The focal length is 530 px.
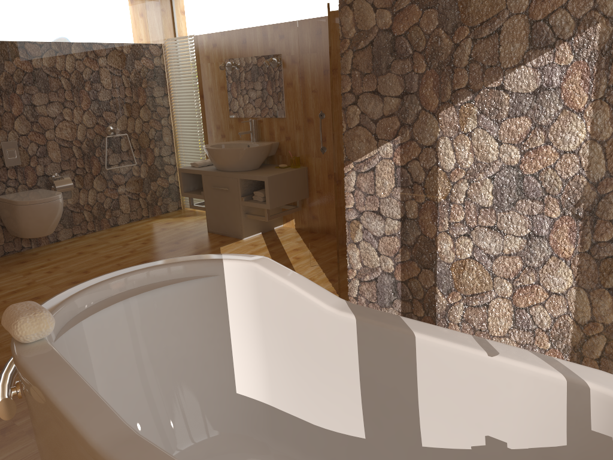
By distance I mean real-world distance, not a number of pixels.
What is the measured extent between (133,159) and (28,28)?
138cm

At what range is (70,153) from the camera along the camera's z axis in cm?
474

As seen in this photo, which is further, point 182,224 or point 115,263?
point 182,224

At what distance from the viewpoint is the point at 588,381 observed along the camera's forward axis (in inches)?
47.6

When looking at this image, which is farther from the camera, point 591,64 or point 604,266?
point 604,266

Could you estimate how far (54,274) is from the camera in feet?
13.0

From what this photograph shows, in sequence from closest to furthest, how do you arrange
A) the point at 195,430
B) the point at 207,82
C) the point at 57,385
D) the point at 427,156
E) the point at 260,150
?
the point at 57,385, the point at 195,430, the point at 427,156, the point at 260,150, the point at 207,82

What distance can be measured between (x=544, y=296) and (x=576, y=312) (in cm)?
13

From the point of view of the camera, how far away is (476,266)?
2.42m

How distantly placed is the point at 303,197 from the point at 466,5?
257 centimetres

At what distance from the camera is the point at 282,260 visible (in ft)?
13.0

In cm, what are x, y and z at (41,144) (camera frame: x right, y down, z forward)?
(-227, -73, 454)

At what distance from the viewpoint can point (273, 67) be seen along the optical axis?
452 centimetres

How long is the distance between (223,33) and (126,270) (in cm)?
354

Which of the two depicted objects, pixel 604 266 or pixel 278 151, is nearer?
pixel 604 266

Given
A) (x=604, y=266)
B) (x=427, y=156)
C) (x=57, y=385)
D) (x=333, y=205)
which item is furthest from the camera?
(x=333, y=205)

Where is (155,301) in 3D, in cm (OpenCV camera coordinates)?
(-53, 25, 185)

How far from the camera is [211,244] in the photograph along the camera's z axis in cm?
447

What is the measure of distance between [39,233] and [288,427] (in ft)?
10.8

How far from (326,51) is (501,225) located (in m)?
1.71

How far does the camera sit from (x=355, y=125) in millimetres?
2653

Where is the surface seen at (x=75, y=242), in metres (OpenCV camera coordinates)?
(-2.07, 0.11, 4.74)

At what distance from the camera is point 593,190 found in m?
2.04
